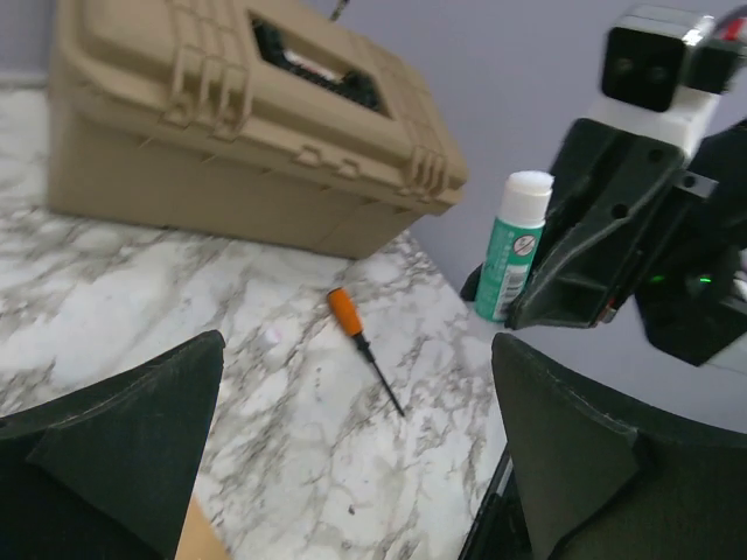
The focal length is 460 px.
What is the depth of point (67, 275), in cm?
41.3
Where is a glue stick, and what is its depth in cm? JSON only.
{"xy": [519, 221], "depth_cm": 17.8}
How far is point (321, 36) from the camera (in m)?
0.506
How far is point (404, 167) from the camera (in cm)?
51.5
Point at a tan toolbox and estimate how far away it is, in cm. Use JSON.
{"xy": [248, 119], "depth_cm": 38.5}
